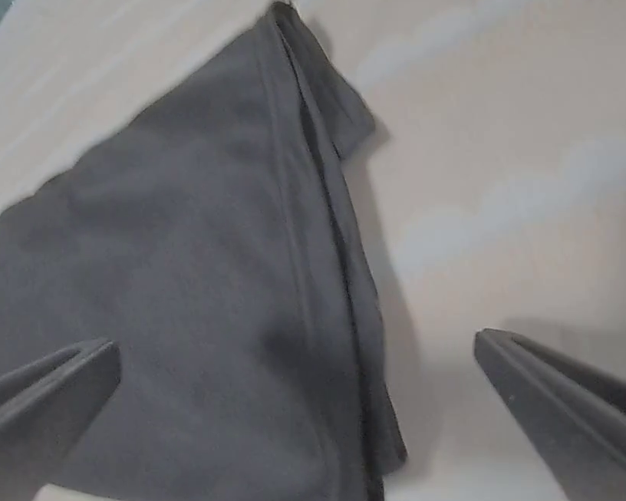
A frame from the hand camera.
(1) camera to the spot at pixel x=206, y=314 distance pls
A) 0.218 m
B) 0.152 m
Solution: B
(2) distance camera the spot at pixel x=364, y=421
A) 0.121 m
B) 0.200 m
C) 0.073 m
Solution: A
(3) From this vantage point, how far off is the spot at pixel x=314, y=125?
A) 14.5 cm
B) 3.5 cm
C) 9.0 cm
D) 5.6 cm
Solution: A
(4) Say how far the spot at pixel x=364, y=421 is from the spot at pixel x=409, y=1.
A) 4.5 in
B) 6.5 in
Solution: B
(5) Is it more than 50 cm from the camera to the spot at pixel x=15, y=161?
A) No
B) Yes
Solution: A
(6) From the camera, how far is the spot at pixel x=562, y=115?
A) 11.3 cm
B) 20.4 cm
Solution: A
